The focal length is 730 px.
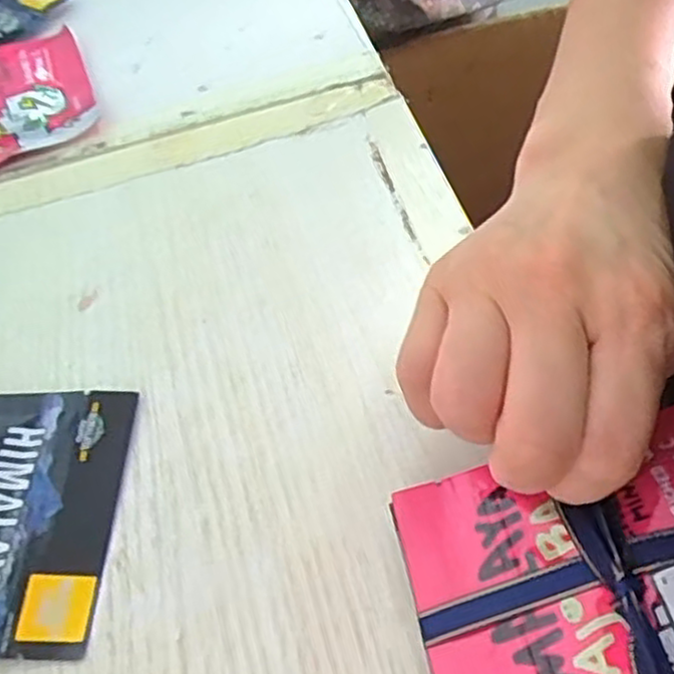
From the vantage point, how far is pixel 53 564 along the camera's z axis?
254 mm

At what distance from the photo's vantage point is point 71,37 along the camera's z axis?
1.317ft

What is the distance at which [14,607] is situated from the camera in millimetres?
247

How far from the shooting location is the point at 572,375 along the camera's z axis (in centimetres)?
18.4

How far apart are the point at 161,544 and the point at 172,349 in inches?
2.94

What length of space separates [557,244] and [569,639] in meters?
0.105

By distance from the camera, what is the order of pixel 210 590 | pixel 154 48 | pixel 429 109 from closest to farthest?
pixel 210 590 → pixel 154 48 → pixel 429 109

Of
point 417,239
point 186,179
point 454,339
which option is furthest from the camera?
point 186,179

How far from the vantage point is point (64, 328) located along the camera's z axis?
30.6 centimetres

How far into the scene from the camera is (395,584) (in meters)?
0.238

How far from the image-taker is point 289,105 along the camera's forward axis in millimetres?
361

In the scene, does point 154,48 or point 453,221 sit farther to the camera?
point 154,48

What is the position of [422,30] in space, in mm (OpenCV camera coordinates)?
(98, -350, 805)

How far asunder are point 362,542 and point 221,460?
0.193 feet

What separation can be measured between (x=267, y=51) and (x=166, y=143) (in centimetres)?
7.8

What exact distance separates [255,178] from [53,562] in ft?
0.580

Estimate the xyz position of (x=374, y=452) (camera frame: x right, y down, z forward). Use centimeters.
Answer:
(1.4, 4.0, 26.1)

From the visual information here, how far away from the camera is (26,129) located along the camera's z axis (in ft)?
1.206

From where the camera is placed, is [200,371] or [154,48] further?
[154,48]

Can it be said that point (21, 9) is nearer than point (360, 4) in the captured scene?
Yes

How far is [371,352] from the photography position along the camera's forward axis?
0.283 meters

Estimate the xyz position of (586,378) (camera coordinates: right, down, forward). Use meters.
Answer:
(0.063, 0.010, 0.185)

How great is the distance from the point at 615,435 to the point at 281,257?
16.9 centimetres
